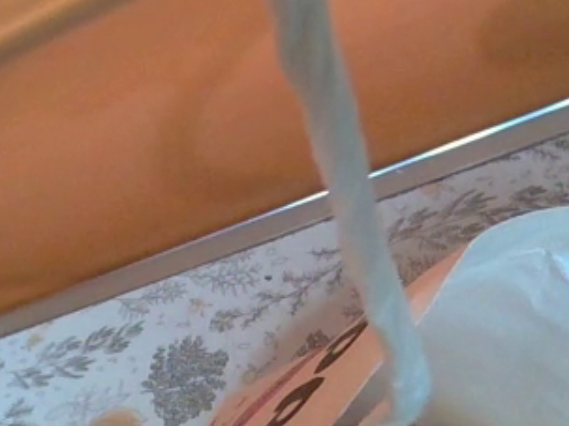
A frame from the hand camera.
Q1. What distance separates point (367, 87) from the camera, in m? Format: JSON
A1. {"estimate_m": 0.48}

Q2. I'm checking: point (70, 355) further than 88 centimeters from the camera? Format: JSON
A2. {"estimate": false}

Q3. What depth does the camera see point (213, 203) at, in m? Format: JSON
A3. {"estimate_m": 0.53}

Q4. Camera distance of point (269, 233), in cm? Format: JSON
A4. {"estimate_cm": 50}

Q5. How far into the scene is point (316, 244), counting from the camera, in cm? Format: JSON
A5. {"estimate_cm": 48}

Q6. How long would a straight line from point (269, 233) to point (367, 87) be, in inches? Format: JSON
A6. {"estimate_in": 5}

